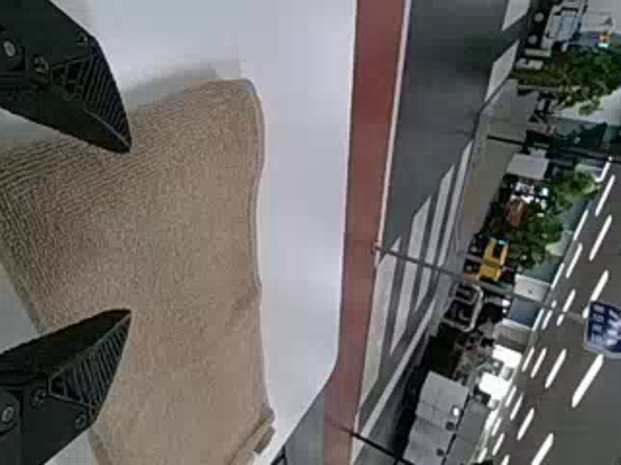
- How much distance separates the camera from the point at (313, 382)? A rough figure will do. Write numbers in words.
- Six hundred forty-seven millimetres
- What's the distance from my viewpoint to the point at (274, 179)? A rough figure will do. Write numbers in words.
- Three hundred seventy-eight millimetres
- Which has the larger depth value, the point at (228, 109) or the point at (167, 35)?
- The point at (228, 109)
- Checking: how far is the point at (453, 177) from my camera right now? A rough figure will do. Write numbers in words.
- Five thousand six hundred eighty-one millimetres
- Pick the nearer of the point at (534, 70) and the point at (406, 171).
- The point at (406, 171)
